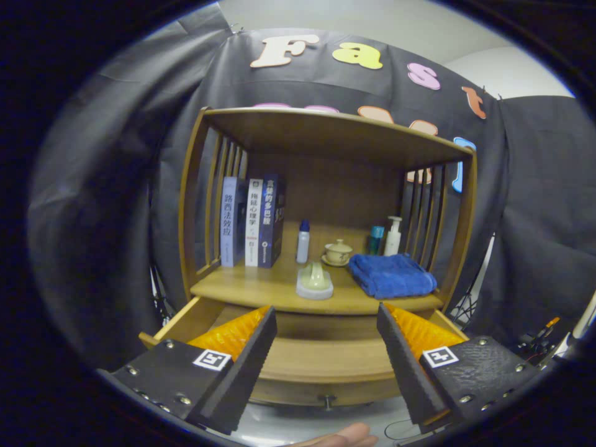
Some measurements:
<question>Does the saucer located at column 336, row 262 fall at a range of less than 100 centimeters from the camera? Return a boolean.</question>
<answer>True</answer>
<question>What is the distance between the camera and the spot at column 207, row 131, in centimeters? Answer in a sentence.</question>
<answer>The range from the camera to the spot at column 207, row 131 is 32.3 centimeters.</answer>
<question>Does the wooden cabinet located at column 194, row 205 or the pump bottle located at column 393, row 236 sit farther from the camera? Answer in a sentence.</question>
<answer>As for the wooden cabinet located at column 194, row 205 and the pump bottle located at column 393, row 236, the farther away is the pump bottle.</answer>
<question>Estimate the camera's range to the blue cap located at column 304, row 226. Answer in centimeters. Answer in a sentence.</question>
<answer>From the lens, the blue cap located at column 304, row 226 is about 57.3 centimeters away.</answer>
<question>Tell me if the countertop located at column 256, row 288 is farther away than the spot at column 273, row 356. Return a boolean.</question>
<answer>True</answer>
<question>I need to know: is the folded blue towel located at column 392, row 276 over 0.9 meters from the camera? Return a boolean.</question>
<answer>False</answer>
